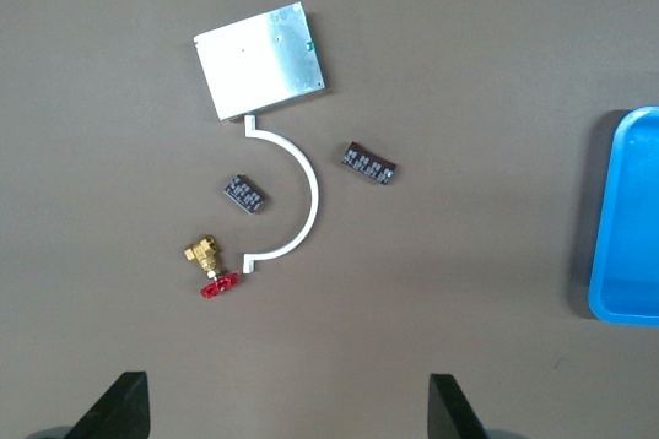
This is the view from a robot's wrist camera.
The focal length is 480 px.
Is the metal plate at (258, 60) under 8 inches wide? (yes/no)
yes
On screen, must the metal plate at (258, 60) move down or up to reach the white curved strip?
down
